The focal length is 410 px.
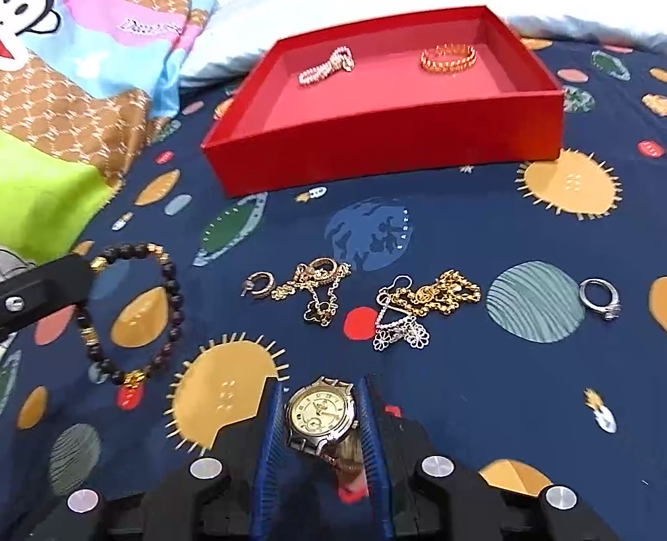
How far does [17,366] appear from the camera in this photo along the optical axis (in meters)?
0.256

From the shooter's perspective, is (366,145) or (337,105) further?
(337,105)

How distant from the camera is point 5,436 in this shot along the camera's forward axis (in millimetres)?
211

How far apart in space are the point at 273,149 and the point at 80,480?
0.241 metres

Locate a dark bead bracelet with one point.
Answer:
(135, 309)

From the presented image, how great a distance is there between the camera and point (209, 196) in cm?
31.6

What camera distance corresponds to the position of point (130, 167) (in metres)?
0.426

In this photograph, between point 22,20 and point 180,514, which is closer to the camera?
point 180,514

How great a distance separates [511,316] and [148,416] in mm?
195

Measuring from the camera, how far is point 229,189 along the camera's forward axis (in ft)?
0.968

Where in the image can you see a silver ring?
(600, 299)

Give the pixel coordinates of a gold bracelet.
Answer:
[448,59]

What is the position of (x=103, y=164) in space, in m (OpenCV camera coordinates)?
(-0.260, -0.123, 0.401)

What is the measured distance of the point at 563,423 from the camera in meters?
0.141

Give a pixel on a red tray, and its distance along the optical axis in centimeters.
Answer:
(385, 138), 24.7 centimeters

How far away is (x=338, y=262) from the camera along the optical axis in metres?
0.232

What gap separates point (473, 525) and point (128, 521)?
0.066m

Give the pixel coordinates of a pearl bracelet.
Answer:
(326,66)

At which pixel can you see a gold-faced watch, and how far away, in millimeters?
(323, 414), 119 millimeters

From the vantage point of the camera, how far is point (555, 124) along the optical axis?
217 millimetres

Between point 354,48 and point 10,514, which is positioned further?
point 354,48

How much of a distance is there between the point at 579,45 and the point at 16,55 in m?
0.703

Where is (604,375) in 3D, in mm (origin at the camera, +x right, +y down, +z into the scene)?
(120, 45, 147)
